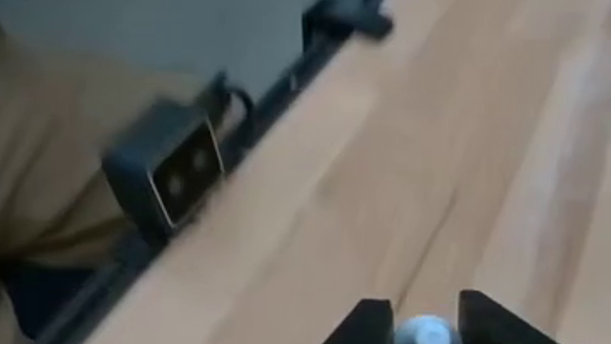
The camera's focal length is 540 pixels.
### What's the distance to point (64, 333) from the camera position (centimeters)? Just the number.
24.1

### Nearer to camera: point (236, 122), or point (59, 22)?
point (236, 122)

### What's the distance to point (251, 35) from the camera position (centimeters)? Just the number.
171.7

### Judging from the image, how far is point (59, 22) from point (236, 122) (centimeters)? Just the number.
166.6

